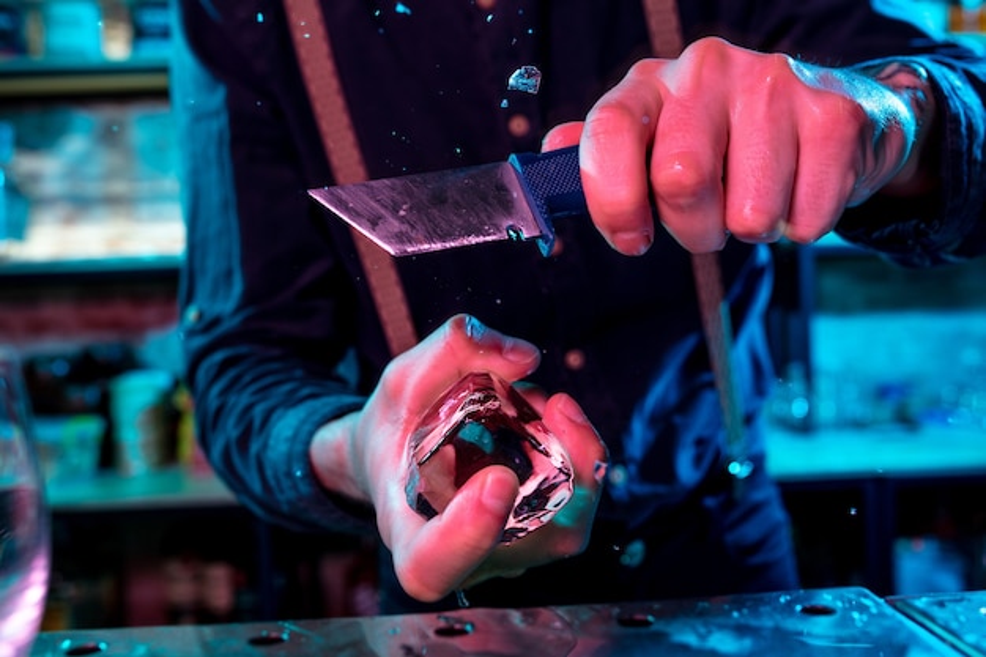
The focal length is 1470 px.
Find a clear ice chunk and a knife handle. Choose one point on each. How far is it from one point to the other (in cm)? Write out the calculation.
Clear ice chunk: pixel (484, 445), depth ~ 64.1 cm
Knife handle: pixel (552, 188), depth ~ 62.9 cm
Offset across the image ~ 11.5 cm
Depth offset = 64.1 - 62.9 = 1.2 cm
Distance = sqrt(offset across the image**2 + depth offset**2) = sqrt(11.5**2 + 1.2**2) = 11.6 cm
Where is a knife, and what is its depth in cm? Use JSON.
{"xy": [463, 204], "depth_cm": 62.8}
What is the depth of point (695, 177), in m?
0.617
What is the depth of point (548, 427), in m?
0.654
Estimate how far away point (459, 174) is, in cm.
63.2
